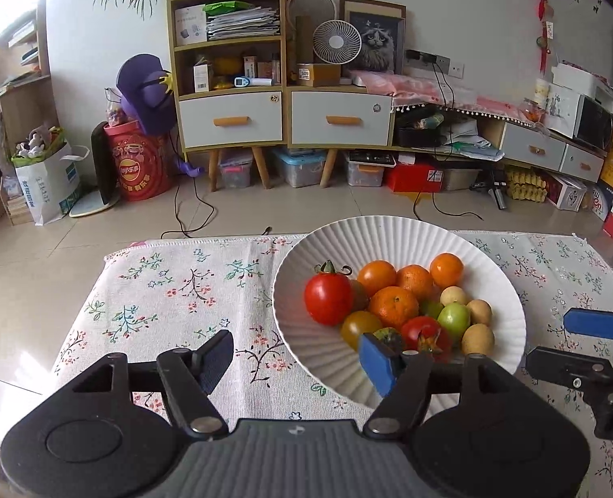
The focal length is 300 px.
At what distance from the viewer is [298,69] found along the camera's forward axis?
0.921 m

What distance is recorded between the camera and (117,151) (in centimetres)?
99.1

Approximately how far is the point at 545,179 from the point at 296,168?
4.429ft

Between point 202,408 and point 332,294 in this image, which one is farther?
point 332,294

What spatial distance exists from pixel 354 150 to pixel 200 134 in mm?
592

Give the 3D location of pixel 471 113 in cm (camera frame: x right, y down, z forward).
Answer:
(66.6, -55.7, 100.1)

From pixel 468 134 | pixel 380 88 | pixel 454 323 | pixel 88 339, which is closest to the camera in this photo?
pixel 454 323

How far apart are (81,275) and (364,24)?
1417 millimetres

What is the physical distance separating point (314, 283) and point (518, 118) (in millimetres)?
1350

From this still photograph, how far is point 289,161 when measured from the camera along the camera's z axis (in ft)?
3.702

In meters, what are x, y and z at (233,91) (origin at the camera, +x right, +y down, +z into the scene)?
(-0.243, -0.540, 0.905)

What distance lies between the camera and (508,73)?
1086 mm

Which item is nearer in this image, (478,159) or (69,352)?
(69,352)

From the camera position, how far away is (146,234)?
3.081 feet

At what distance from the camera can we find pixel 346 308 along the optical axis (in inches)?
8.17

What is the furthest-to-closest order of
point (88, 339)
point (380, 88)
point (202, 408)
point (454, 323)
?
point (380, 88) > point (88, 339) > point (454, 323) > point (202, 408)

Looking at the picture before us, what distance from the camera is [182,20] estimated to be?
29.23 inches

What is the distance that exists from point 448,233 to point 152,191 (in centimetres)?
117.2

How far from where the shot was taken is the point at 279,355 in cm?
22.0

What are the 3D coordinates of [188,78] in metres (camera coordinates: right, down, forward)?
(-0.416, -0.625, 0.905)

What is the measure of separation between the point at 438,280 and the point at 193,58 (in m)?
1.105

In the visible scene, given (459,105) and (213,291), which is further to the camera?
(459,105)

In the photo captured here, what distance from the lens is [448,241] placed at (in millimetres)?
282
